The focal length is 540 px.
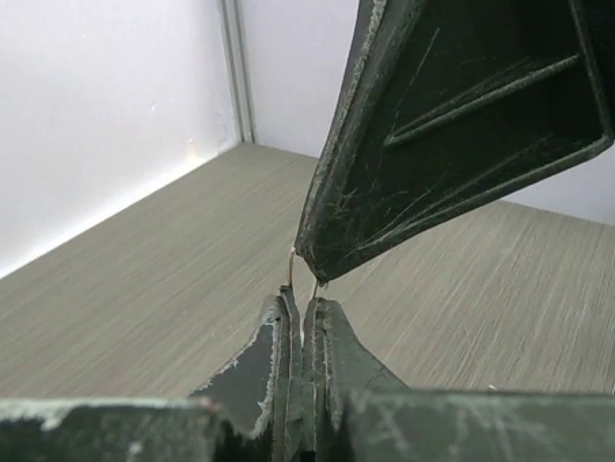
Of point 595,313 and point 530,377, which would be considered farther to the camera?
point 595,313

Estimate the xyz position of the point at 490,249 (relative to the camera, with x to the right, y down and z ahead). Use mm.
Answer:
(235, 24, 678)

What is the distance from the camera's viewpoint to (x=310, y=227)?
133 millimetres

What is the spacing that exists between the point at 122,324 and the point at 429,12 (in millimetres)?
565

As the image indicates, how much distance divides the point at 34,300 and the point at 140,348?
0.598ft

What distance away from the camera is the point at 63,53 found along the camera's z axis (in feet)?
2.388

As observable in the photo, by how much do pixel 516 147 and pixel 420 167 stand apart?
0.99 inches

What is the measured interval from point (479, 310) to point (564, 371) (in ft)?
0.363

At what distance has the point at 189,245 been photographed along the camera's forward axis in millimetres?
739

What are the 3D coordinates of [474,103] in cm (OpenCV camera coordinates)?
(3.9, -3.0, 12.5)

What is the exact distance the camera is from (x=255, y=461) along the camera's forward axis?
4.5cm

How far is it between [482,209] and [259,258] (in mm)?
327

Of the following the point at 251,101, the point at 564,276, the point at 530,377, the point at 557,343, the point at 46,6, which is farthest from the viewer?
the point at 251,101

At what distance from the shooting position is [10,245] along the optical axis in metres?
0.727

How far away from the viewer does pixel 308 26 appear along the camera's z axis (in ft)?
2.881

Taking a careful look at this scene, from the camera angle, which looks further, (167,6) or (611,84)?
(167,6)

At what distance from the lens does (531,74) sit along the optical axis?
12.4 cm

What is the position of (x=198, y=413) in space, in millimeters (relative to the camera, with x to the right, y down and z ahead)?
(-7, 12, 35)

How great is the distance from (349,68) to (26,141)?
0.695m

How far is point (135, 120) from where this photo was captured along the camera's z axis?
2.789 feet

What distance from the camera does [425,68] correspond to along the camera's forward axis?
122 mm

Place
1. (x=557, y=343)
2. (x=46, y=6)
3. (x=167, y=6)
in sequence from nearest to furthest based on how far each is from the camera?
1. (x=557, y=343)
2. (x=46, y=6)
3. (x=167, y=6)

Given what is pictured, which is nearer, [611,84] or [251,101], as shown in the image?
[611,84]
